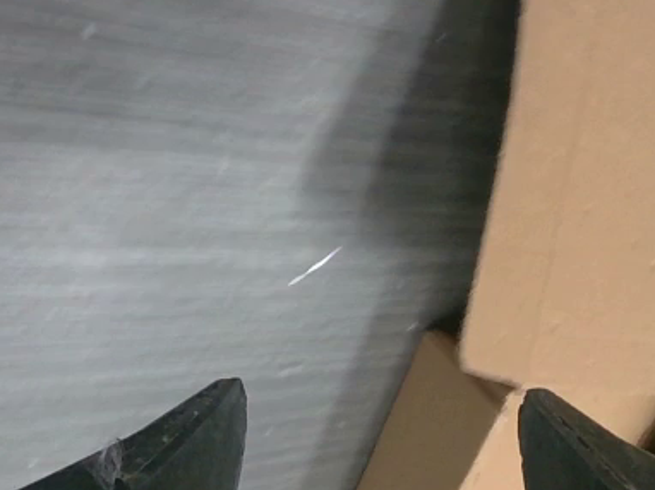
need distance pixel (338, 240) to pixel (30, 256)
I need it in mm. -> Around 107 mm
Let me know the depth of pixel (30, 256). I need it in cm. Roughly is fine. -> Around 22 cm
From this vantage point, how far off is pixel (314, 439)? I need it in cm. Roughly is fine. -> Around 30 cm
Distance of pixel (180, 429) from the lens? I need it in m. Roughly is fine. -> Around 0.11 m
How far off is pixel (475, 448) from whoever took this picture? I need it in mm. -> Around 259 mm
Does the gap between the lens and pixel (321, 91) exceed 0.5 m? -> No
